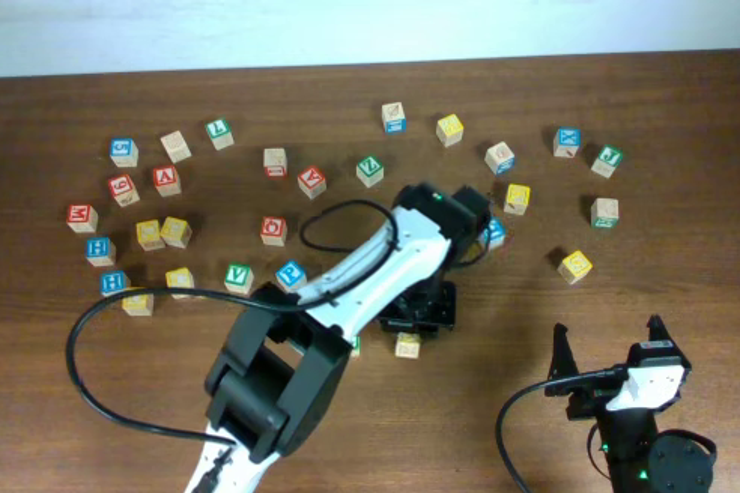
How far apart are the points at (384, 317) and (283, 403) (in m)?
0.289
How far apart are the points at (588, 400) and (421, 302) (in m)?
0.208
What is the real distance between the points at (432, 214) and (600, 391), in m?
0.253
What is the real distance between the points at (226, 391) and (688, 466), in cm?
40.5
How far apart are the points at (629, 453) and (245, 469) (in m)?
0.375
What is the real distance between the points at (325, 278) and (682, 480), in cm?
35.5
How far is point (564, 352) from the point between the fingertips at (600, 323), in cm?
7.3
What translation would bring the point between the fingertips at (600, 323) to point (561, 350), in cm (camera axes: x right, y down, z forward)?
-5.5, 2.6, -4.0
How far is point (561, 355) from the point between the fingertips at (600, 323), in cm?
7.9
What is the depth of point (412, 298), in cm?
78.0
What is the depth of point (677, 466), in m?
0.601
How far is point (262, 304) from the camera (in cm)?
53.6
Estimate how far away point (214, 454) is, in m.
0.594
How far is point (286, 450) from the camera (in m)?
0.549
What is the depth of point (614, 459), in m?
0.697
